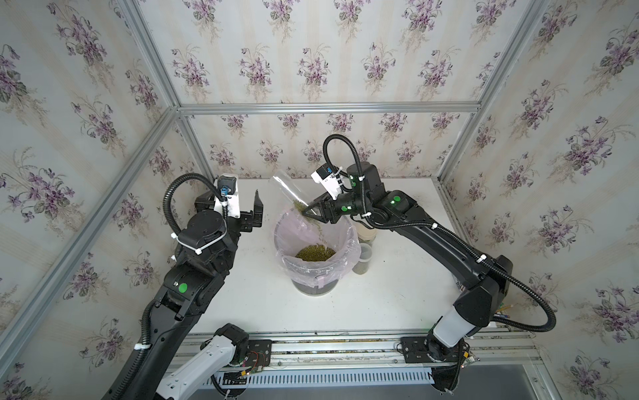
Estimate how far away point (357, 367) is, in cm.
72.4
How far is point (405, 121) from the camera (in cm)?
105.9
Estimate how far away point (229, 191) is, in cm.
46.6
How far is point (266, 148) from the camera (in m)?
1.14
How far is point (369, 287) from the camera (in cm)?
88.4
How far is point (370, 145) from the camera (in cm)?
114.9
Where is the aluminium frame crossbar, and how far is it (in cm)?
(414, 106), 97.1 cm
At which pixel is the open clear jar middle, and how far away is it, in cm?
(366, 249), 87.8 cm
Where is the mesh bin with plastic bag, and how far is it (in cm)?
(295, 231), 82.8 cm
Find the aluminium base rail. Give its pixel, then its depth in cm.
(368, 359), 74.0 cm
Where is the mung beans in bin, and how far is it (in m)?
(317, 252), 0.930 m
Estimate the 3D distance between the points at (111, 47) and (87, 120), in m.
0.22
